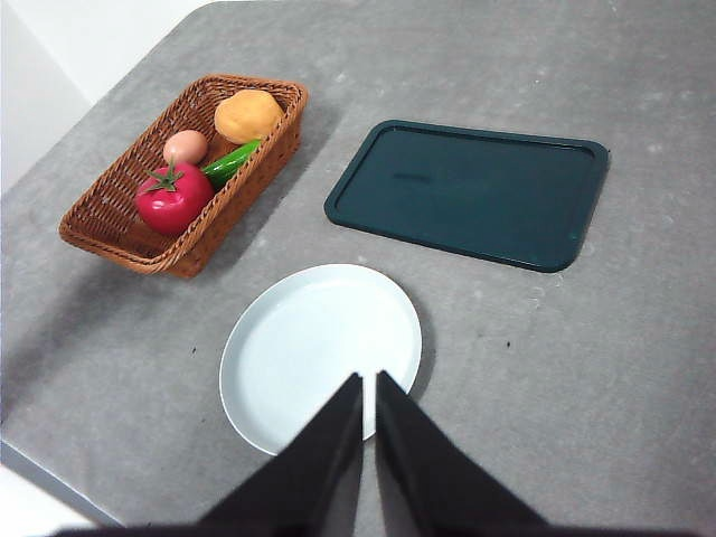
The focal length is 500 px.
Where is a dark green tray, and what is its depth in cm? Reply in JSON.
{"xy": [470, 190], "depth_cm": 52.4}
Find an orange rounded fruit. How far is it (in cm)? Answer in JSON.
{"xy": [248, 115], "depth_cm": 59.5}
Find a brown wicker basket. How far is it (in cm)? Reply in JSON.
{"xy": [113, 229], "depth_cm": 61.7}
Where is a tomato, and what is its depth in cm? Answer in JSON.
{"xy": [173, 198], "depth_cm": 54.0}
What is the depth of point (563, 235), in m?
0.463
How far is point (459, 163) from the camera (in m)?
0.552
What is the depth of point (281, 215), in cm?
58.2
